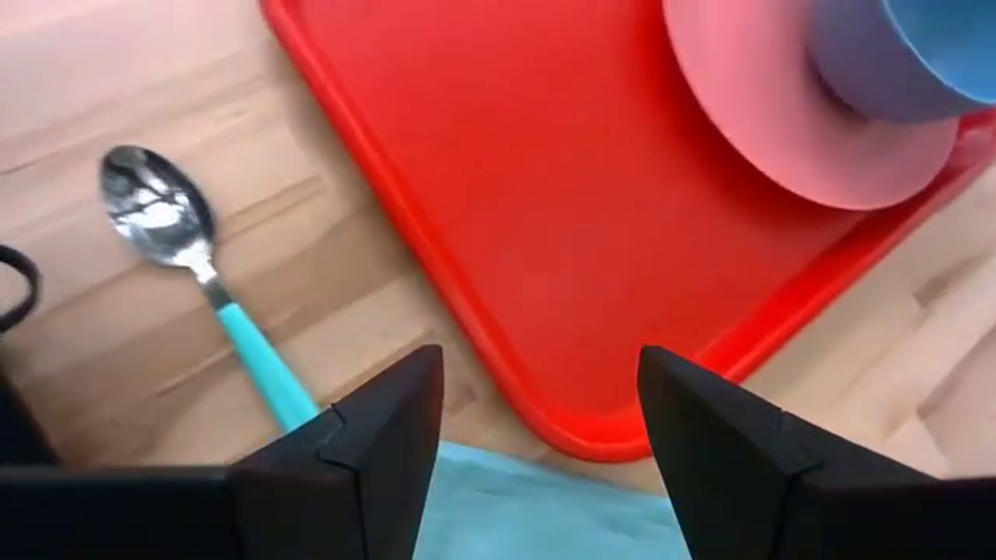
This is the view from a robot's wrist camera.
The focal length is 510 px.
Query: To slide the cup at <900, 52> to the nearest side edge of the photo, which way should it move, right or left?
Result: right
Query: If this picture were rotated 90 degrees counterclockwise, which of the cup at <900, 52> or the teal handle at <285, 394> would be further left?
Result: the cup
Query: To slip past the teal-handled spoon at <157, 204> without contact, should the gripper travel along the right or left part of the frame?
Result: right
Query: Which vertical line of a 3x3 composition grid lies farther from the cup at <900, 52>: right or left?
Result: left
